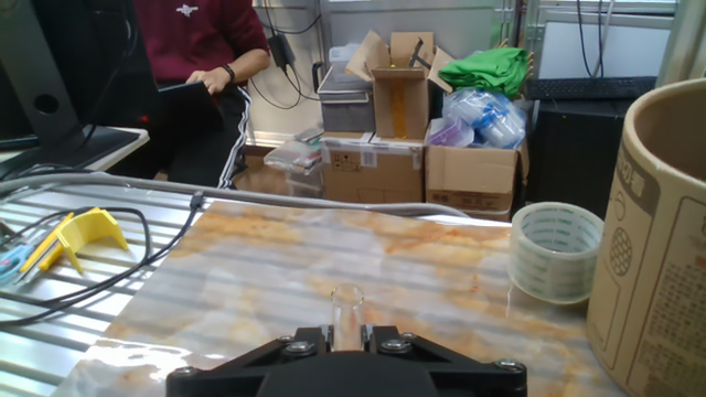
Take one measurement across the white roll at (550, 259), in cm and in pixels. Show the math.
Actual span ≈ 10.9 cm
Endpoints: (543, 299), (561, 203)
Apparent span = sqrt((561 - 543)^2 + (299 - 203)^2) = 98 px
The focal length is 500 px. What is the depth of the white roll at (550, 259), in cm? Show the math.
Distance = focal length * actual span / apparent span = 500 * 10.9 / 98 = 55.6 cm
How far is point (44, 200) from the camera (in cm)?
74.7
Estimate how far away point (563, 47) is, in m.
1.778
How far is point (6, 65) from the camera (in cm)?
87.6
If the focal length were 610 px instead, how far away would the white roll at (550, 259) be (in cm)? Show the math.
Distance = focal length * actual span / apparent span = 610 * 10.9 / 98 = 67.8 cm
